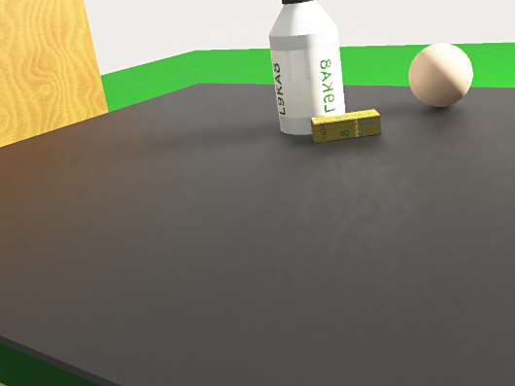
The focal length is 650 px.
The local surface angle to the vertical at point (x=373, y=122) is 0 deg.
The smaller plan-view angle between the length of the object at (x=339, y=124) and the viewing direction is 90 deg.
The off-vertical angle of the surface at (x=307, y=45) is 1 deg.
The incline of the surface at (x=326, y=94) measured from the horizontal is 90 deg.
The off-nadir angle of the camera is 71 deg.
